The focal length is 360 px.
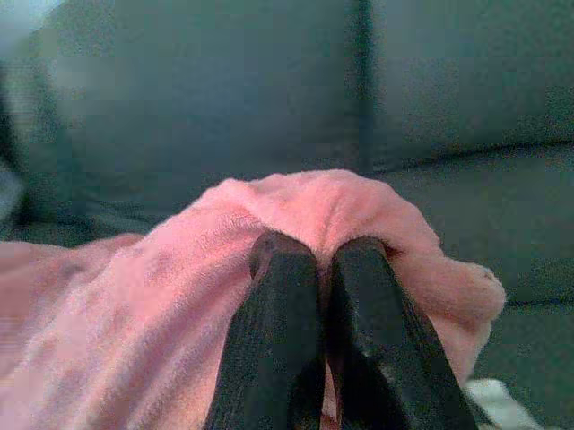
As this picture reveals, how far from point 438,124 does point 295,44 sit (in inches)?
9.02

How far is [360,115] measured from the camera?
0.539 metres

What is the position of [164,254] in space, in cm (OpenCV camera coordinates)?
(-3.9, 1.4, 11.6)

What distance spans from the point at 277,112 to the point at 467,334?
0.442m

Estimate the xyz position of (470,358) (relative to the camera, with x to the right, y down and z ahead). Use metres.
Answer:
(0.053, 0.042, 0.103)

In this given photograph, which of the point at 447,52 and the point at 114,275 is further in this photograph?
the point at 447,52

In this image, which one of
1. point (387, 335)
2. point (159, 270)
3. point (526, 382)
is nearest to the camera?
point (387, 335)

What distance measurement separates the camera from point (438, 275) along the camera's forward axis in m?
0.096

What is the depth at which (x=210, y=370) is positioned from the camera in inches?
3.51

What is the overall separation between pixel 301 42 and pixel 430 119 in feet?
0.687

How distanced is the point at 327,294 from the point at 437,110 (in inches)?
19.52

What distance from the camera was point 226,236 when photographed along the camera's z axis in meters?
0.109

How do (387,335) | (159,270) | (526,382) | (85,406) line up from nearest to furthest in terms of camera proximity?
(387,335) < (85,406) < (159,270) < (526,382)

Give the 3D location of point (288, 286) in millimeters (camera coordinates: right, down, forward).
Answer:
(0, 14, 68)

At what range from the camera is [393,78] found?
19.76 inches

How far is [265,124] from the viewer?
507 millimetres

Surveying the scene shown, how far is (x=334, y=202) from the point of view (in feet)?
0.303

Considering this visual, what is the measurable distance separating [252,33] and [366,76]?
0.169m

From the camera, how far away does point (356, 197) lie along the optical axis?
9.5 cm

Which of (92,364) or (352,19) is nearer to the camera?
(92,364)

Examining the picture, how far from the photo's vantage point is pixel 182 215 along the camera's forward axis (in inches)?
5.11

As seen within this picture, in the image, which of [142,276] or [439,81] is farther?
[439,81]

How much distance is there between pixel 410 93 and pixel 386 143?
0.080 metres
